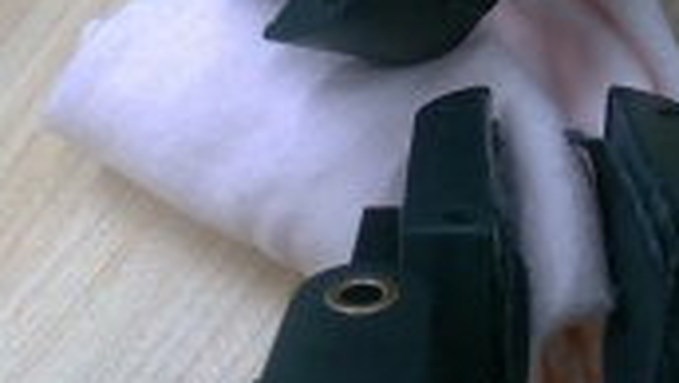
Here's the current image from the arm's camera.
Prompt: In this image, is the spot at (250, 21) over 20 cm away from the camera?
Response: no

Prompt: So how far is the spot at (388, 163) from the spot at (155, 33), in centimetres? Tell me briefly.
Response: Straight line: 3.5 cm.

Prompt: Estimate depth: the spot at (155, 33). [centimetres] Tell me briefly.
Response: 11.3 cm.

Prompt: More than 20 cm between the camera and the spot at (144, 29)?
Response: no

Prompt: How far into the scene is the spot at (542, 5), counting from the camera, in centimetres? Tell me briefly.
Response: Around 10.6 cm.

Prompt: If you stretched a string from the spot at (542, 5) straight to the spot at (112, 112), how long would it be, in centimetres? Tell me briefly.
Response: They're about 5.5 cm apart.

Prompt: does the camera sit more than 7.3 cm from the spot at (112, 112)
Response: yes

